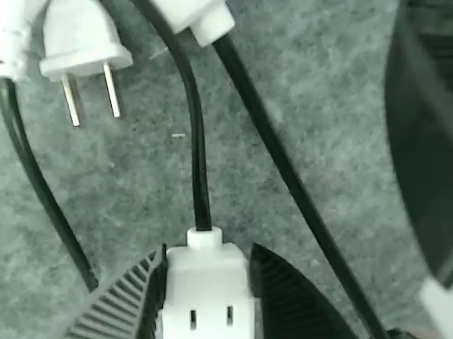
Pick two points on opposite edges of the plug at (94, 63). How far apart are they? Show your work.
Actual span ≈ 2.3 cm
Opposite edges: (40, 63), (132, 63)
Span in pixels = 132 - 40 = 92 px
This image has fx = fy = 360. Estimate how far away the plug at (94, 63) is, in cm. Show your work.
Distance from the camera = focal length * actual span / span in pixels = 360 * 2.3 / 92 = 9.0 cm
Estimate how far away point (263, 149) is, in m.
0.113
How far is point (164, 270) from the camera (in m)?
0.106
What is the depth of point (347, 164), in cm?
11.8
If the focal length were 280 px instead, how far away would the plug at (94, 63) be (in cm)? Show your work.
Distance from the camera = focal length * actual span / span in pixels = 280 * 2.3 / 92 = 7.0 cm
